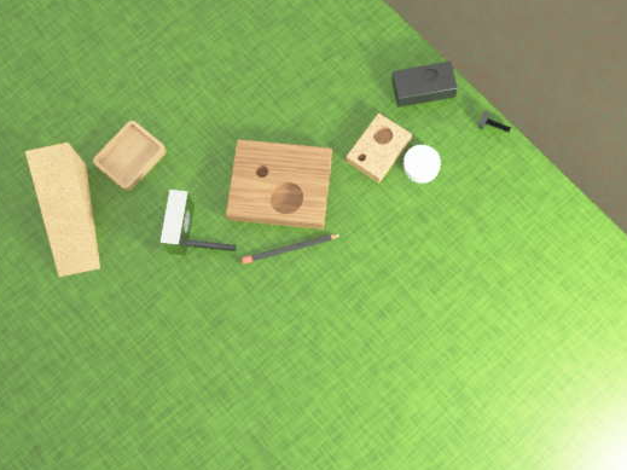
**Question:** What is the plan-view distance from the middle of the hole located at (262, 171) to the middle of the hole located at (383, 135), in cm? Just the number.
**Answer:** 16.0

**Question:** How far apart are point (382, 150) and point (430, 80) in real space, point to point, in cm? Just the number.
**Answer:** 11.4

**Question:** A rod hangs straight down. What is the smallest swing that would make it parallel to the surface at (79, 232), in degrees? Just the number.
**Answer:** 60

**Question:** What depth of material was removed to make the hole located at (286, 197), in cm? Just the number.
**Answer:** 1.2

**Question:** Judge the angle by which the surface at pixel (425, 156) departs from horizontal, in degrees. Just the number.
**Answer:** 0

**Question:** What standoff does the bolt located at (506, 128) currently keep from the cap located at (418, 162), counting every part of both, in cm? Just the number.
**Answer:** 6.4

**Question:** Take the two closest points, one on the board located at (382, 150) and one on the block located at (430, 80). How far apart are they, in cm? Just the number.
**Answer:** 2.8

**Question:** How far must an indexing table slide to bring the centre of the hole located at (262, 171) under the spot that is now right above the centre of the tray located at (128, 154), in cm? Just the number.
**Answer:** 17.6

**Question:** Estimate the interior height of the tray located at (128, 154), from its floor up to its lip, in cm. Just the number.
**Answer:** 0.8

